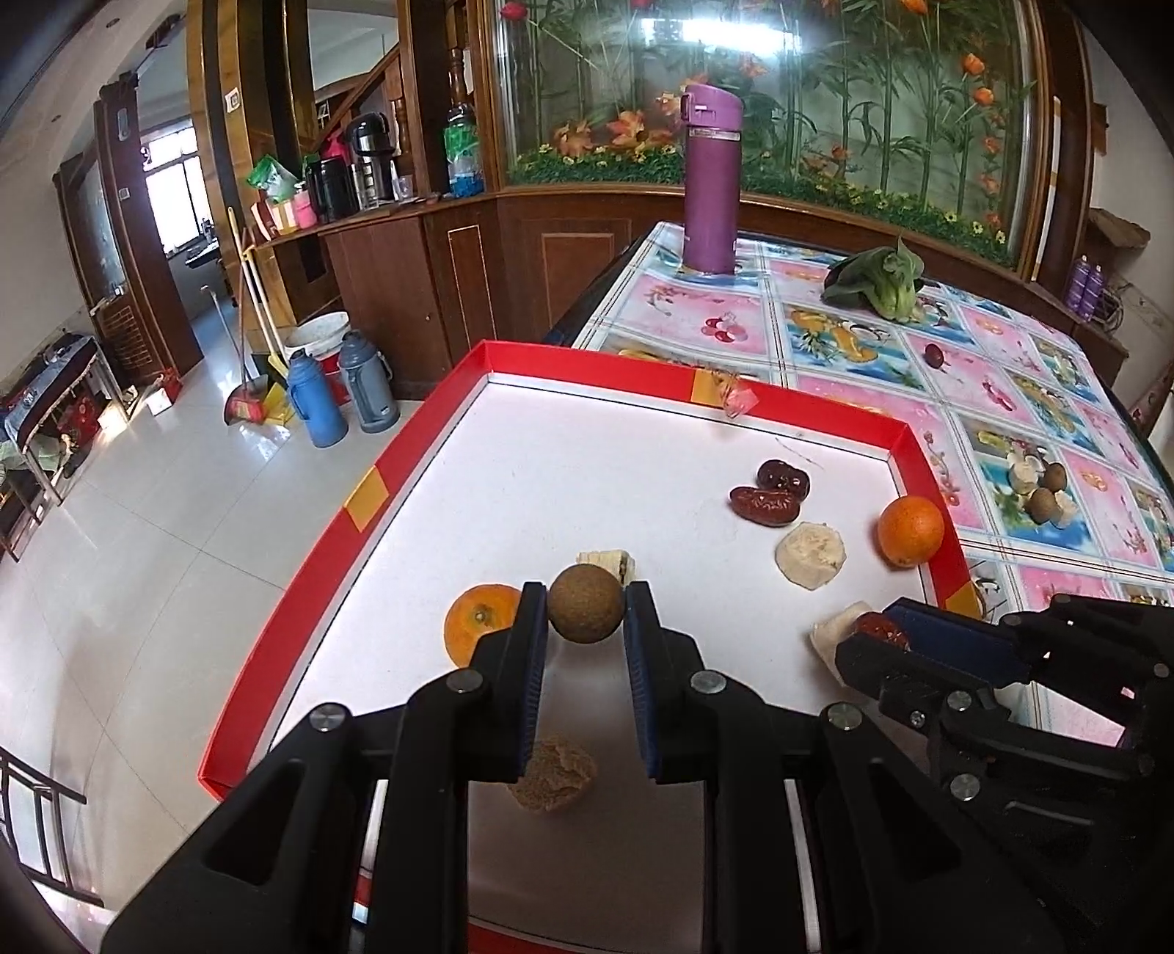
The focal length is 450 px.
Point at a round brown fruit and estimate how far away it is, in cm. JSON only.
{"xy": [585, 601], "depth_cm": 10.8}
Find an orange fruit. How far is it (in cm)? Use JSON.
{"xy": [910, 528], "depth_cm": 15.8}
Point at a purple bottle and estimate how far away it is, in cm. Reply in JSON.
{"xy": [711, 111], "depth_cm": 32.7}
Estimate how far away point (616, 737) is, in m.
0.13
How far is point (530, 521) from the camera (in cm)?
19.4
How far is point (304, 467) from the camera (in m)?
1.40
